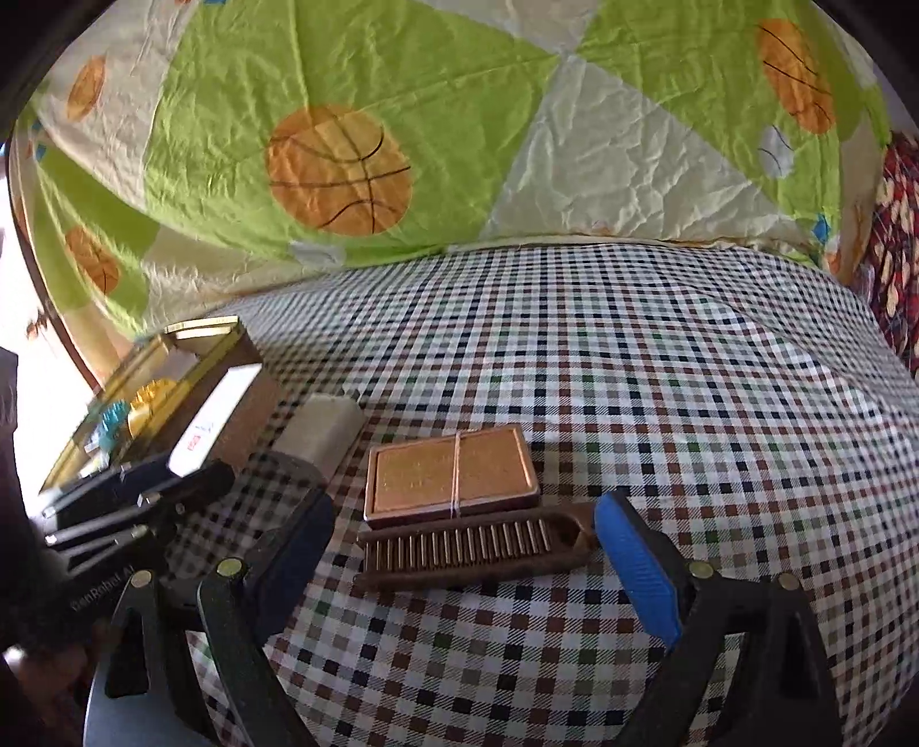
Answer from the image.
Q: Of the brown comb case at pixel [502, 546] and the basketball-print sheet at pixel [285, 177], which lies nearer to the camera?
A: The brown comb case
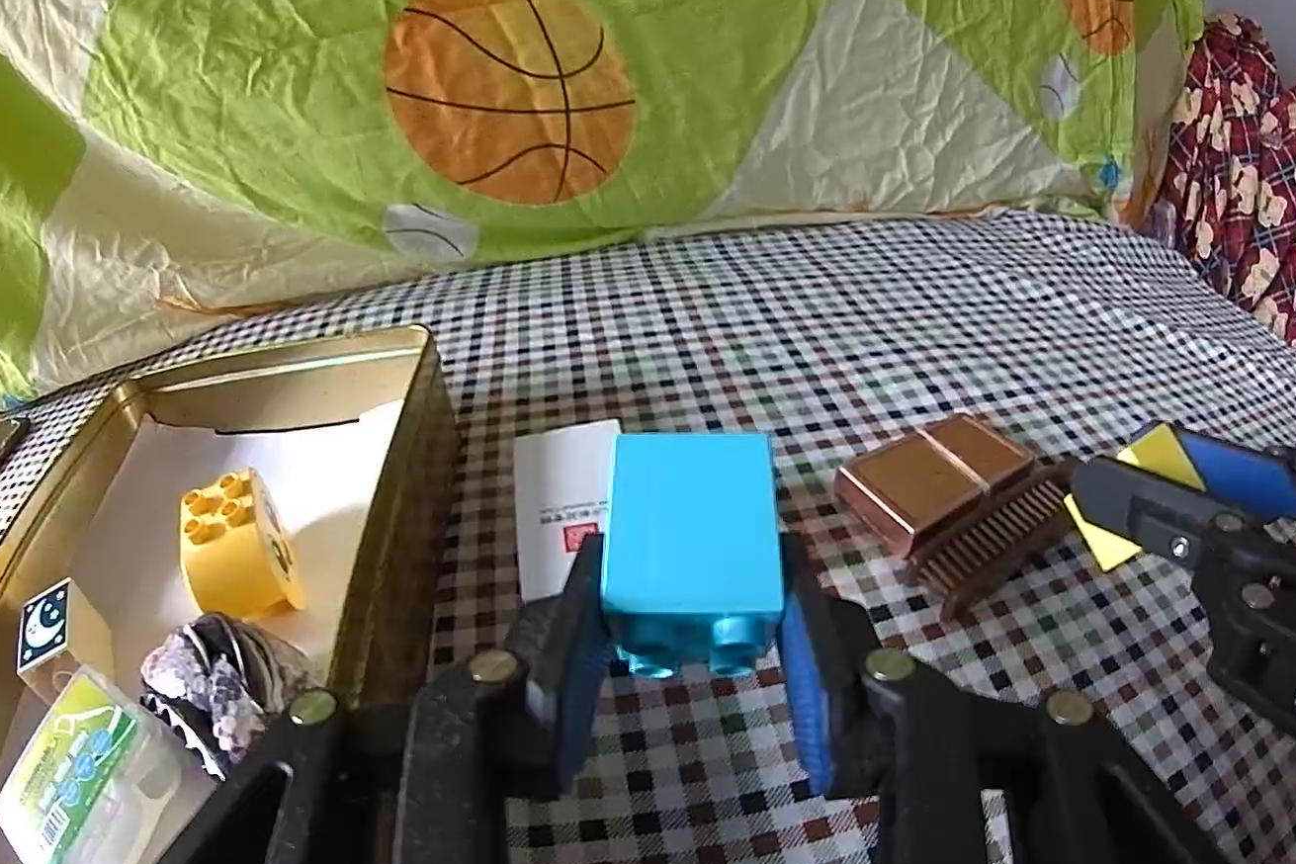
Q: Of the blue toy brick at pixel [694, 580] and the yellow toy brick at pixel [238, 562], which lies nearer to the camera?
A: The blue toy brick
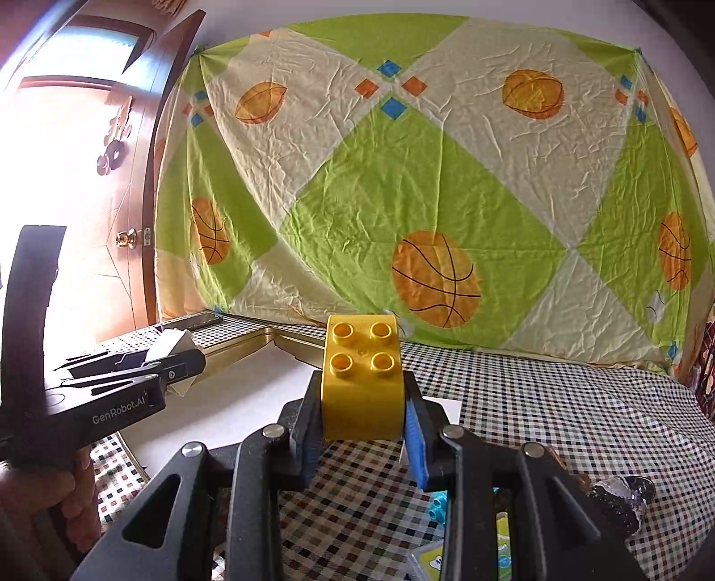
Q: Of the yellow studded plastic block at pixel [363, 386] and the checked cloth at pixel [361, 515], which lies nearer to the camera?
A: The yellow studded plastic block
